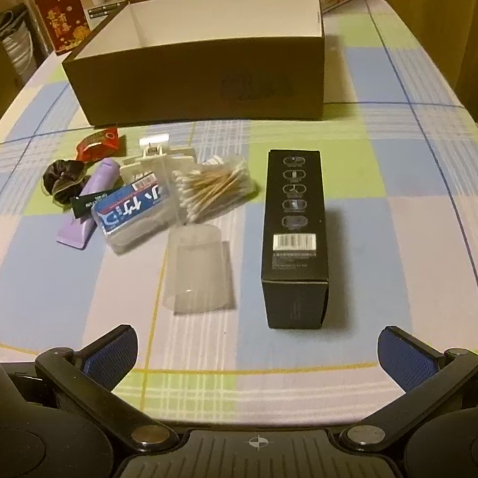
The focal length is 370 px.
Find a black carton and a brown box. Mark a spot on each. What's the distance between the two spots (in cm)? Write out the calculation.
Black carton: pixel (295, 278), depth ≈ 23.1 cm
Brown box: pixel (224, 50), depth ≈ 37.4 cm
Difference across the image ≈ 24.6 cm
Depth difference = 37.4 - 23.1 = 14.3 cm
Total distance = √(difference across the image² + depth difference²) = √(24.6² + 14.3²) = 28.5 cm
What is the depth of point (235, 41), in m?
0.362
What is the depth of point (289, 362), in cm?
27.6
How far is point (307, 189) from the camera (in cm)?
27.3
